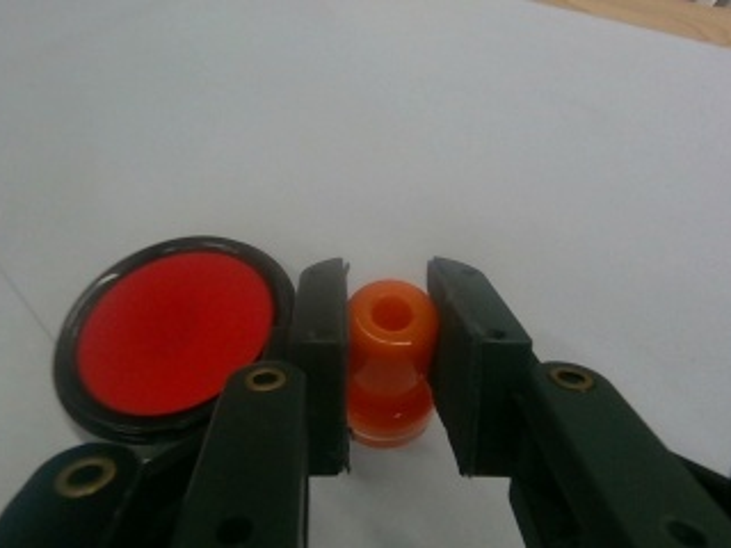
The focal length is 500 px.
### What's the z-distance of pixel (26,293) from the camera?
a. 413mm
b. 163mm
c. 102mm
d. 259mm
b

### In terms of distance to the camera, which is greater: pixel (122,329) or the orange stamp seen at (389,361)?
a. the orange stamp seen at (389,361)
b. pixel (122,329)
b

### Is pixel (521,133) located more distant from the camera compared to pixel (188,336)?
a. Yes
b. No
a

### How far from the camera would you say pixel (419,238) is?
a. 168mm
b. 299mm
a

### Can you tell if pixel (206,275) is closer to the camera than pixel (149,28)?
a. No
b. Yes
b

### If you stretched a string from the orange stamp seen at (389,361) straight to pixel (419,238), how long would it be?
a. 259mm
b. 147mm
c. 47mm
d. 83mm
d

